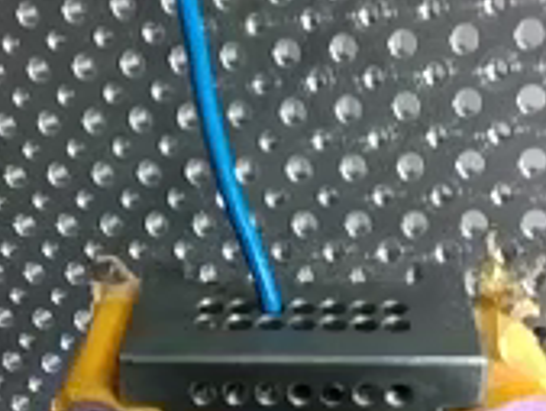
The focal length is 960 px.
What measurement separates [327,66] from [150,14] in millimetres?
67

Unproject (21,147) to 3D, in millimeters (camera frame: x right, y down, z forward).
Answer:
(-97, -22, 380)

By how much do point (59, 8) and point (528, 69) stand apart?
0.552ft

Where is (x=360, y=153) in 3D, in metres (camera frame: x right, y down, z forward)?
(0.030, -0.017, 0.327)

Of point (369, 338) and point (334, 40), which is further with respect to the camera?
point (334, 40)

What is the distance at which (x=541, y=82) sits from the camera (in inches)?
11.77

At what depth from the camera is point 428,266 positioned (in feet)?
1.079

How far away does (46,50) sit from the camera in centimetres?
36.4

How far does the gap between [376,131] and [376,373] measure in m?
0.221

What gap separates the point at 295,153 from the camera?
33.6cm

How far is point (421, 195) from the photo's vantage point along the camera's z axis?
0.323 m

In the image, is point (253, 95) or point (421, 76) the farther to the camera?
point (253, 95)

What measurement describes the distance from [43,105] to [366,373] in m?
0.286

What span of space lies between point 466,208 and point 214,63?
100 millimetres

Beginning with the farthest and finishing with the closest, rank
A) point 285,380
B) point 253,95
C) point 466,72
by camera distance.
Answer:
point 253,95 → point 466,72 → point 285,380

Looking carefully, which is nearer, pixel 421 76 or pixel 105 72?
pixel 421 76

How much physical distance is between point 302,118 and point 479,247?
75 mm

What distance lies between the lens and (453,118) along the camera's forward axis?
0.312 meters

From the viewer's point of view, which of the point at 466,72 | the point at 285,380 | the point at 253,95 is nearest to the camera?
the point at 285,380

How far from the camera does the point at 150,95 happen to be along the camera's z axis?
352 mm

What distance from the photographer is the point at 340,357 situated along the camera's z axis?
108mm

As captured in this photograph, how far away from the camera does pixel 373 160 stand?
32.6 centimetres

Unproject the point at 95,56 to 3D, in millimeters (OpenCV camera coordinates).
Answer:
(-64, -54, 356)
